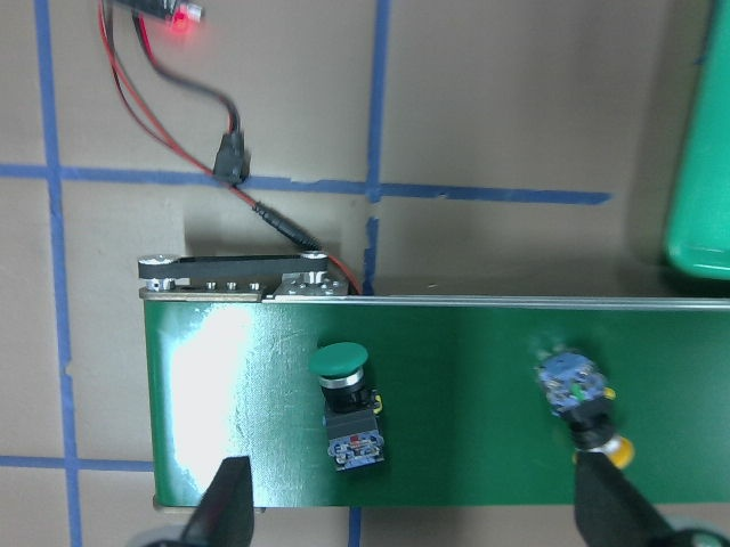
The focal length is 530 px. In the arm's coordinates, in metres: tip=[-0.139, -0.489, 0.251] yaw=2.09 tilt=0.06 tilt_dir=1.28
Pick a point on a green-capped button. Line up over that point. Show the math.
Green-capped button: pixel (338, 359)
Where the gripper would land: (377, 318)
Gap right in the picture ≈ -0.027 m
Gap up in the picture ≈ -0.026 m
Picture right, in the arm's axes = (cos(yaw), sin(yaw)) = (cos(2.09), sin(2.09)) = (-0.496, 0.868)
Picture up, in the arm's axes = (-sin(yaw), cos(yaw)) = (-0.868, -0.496)
Move = gap right × picture right + gap up × picture up = -0.027 × (-0.496, 0.868) + (-0.026) × (-0.868, -0.496) = (0.036, -0.011) m
Target = tip + move = (-0.139, -0.489) + (0.036, -0.011) = (-0.103, -0.500) m
Length of the move = √(0.036² + (-0.011)²) = 0.038 m
Already lined up (within 0.02 m)? 0.038 ≥ 0.02, so no
